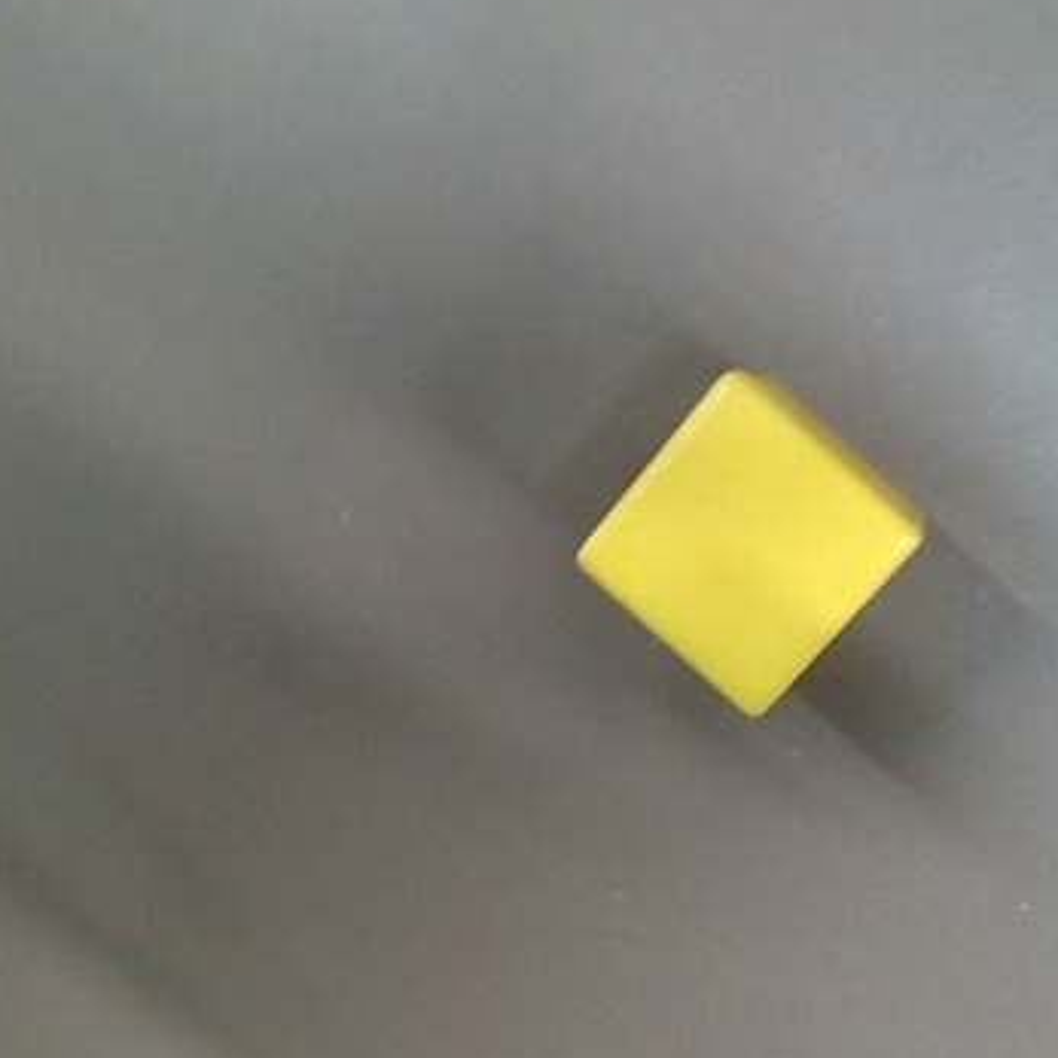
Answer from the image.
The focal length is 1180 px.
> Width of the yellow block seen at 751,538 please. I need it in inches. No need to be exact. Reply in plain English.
Roughly 2 in.
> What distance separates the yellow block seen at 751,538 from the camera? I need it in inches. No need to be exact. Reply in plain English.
The depth is 9 in.
